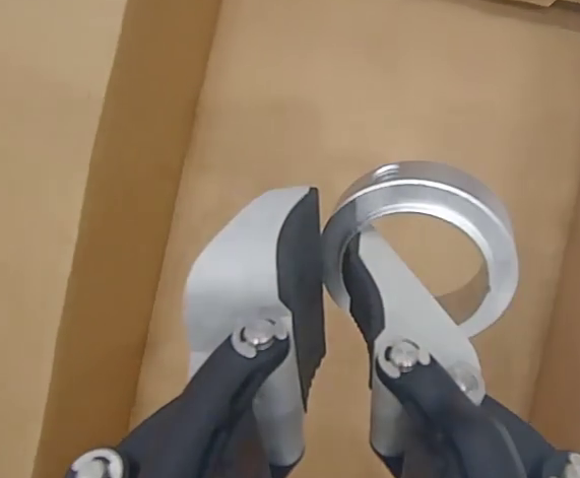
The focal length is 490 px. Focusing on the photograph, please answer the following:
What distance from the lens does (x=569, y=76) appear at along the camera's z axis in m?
0.233

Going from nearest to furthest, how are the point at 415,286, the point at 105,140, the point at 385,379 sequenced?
1. the point at 385,379
2. the point at 415,286
3. the point at 105,140

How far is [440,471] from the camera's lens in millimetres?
76

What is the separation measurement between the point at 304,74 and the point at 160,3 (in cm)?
7.6

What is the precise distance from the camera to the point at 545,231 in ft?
0.770

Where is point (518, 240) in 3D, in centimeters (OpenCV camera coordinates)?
(11.3, 0.1, 23.6)

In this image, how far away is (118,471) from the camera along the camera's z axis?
0.074 meters

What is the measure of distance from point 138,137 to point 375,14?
0.436 feet

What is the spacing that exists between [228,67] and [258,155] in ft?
0.161

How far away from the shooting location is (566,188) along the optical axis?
234mm

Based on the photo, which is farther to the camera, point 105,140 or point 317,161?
point 317,161

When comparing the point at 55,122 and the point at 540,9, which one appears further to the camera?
the point at 540,9

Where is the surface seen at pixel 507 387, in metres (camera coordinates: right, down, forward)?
(0.108, 0.074, 0.238)

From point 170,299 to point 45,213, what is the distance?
7.9 cm

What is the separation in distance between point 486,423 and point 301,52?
0.700 feet

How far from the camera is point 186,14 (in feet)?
0.748

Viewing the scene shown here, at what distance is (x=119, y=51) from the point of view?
0.640ft

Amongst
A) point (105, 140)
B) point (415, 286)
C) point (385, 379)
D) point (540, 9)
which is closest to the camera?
point (385, 379)

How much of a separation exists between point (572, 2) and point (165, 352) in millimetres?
275

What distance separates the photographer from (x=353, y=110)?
245 millimetres

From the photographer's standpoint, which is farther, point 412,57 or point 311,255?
point 412,57

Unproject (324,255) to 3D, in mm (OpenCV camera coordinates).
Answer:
(9, 4, 128)

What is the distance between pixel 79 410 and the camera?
0.707 feet
